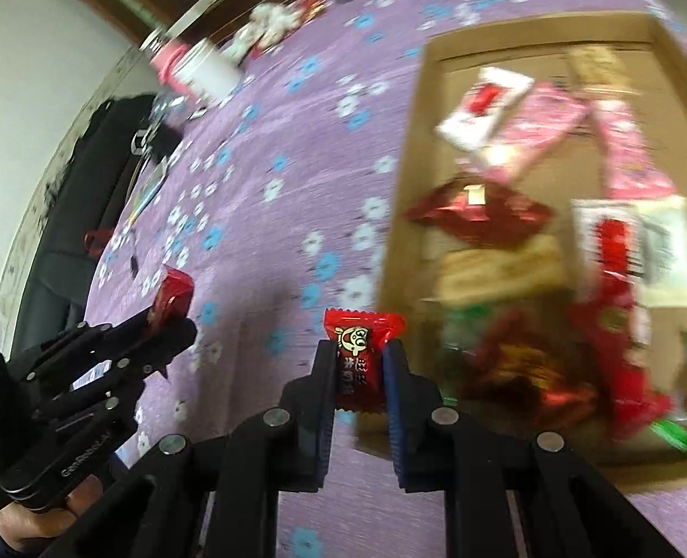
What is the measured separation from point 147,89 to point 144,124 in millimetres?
412

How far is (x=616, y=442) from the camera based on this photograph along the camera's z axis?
106mm

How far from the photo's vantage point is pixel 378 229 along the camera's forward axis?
23.7 cm

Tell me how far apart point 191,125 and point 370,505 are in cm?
64.1

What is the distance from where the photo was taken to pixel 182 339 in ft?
0.579

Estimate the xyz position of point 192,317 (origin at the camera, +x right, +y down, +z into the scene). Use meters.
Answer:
(-0.151, 0.039, 0.320)

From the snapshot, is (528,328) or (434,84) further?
(434,84)

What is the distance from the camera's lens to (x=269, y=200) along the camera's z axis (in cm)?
32.1

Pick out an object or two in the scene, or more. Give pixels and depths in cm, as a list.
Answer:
- smaller red candy (361, 359): 11.9 cm

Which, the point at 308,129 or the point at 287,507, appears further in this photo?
the point at 308,129

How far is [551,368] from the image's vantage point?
12.1cm

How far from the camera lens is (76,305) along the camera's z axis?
106.3cm

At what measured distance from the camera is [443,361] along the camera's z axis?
0.537 ft

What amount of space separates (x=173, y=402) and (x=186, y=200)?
26.9 cm

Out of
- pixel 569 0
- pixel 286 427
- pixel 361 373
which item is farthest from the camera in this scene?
pixel 569 0

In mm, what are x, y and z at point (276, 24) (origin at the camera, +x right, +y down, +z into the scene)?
(-135, -477, 511)

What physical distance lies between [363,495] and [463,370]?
0.095 metres

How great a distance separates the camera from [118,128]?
3.965 ft
